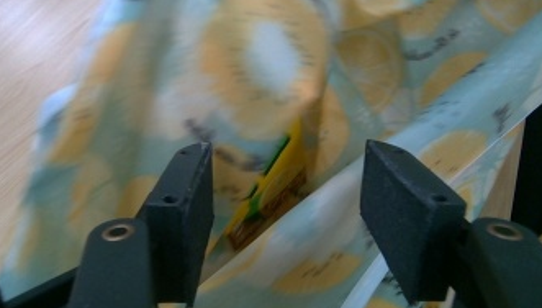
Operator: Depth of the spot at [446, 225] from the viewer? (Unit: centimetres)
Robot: around 7.2 centimetres
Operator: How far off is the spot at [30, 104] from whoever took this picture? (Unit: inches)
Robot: around 12.3 inches
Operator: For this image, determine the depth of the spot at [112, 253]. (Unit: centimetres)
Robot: around 6.0 centimetres
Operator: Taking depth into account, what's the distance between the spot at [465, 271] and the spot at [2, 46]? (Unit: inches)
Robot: around 18.6 inches
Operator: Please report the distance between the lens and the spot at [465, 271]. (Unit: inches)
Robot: around 2.7 inches
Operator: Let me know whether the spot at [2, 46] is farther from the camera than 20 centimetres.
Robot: yes
